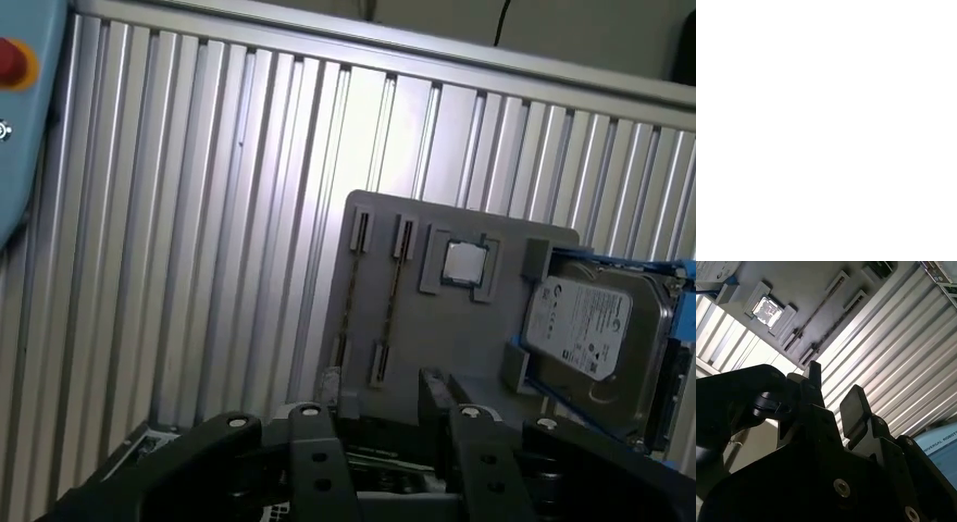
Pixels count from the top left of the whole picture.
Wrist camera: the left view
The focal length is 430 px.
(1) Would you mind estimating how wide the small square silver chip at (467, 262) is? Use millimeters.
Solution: 33 millimeters
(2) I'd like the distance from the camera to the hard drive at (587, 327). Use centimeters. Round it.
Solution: 29 centimeters
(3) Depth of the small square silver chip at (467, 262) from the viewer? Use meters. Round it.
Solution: 0.36 meters
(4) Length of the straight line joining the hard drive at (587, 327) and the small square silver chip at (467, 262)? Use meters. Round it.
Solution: 0.10 meters
